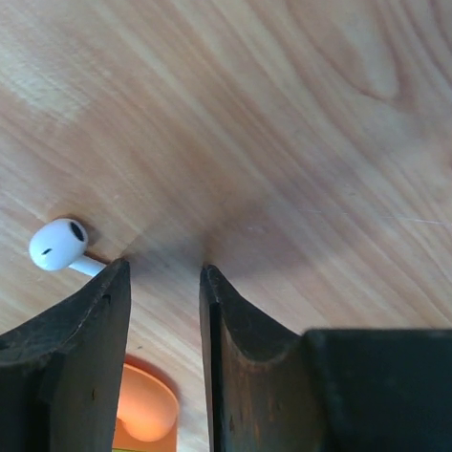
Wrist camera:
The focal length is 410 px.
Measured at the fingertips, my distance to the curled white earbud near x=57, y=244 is 3.9 centimeters.
